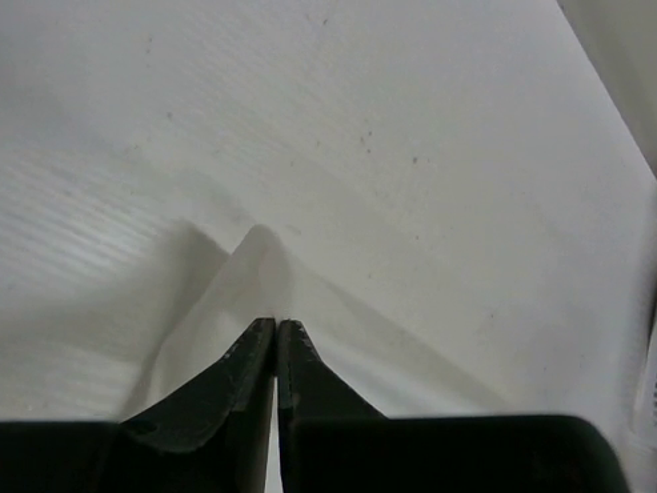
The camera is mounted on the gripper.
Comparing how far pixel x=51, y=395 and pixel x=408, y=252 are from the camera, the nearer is pixel x=51, y=395.
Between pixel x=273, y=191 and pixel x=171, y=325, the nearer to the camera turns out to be pixel x=171, y=325.
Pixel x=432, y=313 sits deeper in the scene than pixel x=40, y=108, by 15.4cm.
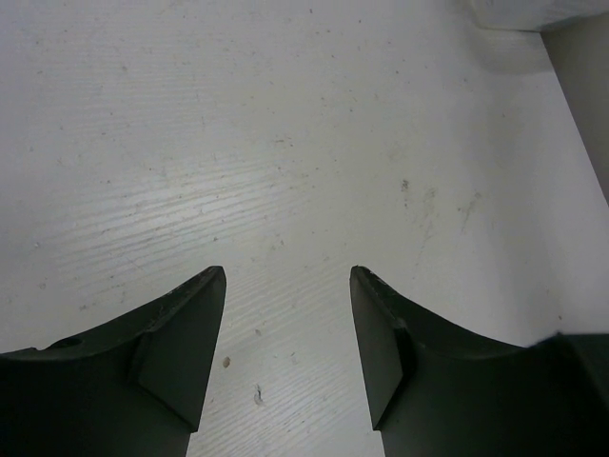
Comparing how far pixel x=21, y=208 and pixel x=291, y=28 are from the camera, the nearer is pixel x=21, y=208.
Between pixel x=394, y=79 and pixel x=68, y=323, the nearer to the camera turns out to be pixel x=68, y=323.
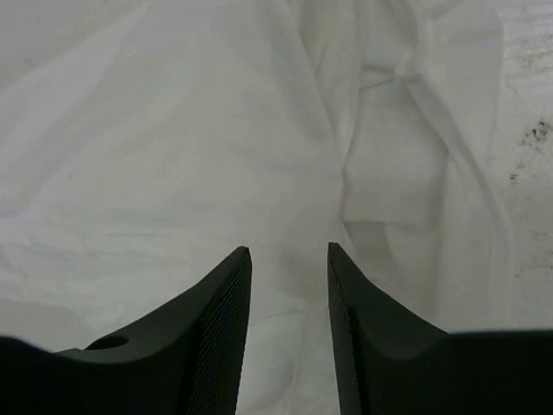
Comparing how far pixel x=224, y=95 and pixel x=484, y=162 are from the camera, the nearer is pixel x=484, y=162.
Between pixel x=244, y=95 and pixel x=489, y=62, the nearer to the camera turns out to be pixel x=489, y=62.
